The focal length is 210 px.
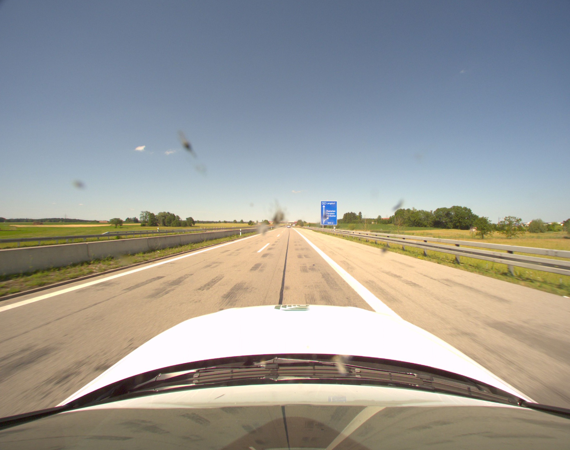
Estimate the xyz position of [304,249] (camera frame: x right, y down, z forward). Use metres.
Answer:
(1.01, 1.63, 13.81)

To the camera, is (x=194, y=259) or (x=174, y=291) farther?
(x=194, y=259)

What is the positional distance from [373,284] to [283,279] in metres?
2.43

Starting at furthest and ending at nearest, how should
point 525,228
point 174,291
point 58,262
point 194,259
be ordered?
point 525,228, point 194,259, point 58,262, point 174,291

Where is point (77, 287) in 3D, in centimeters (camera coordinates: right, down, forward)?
(-557, 166, 563)

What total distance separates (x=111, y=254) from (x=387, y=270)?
37.0 feet

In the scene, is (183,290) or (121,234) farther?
(121,234)

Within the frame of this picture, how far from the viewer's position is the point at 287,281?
588 centimetres

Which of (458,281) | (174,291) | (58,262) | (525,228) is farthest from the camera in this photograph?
(525,228)

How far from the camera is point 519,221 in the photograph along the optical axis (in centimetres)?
6469

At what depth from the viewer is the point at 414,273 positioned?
6.55 meters

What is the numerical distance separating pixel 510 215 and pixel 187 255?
92.9m

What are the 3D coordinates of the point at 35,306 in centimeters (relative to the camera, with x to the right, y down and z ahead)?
(-515, 166, 434)

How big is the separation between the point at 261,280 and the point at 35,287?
5899mm

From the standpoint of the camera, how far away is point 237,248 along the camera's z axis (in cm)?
1485

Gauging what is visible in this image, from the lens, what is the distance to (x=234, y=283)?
5877mm

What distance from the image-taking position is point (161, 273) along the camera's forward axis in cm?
711

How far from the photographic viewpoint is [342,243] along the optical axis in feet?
56.6

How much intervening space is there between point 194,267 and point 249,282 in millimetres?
3244

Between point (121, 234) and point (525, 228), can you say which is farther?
point (525, 228)

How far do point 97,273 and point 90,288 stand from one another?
230cm

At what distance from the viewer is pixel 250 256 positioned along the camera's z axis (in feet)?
35.2

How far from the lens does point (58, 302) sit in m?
4.50
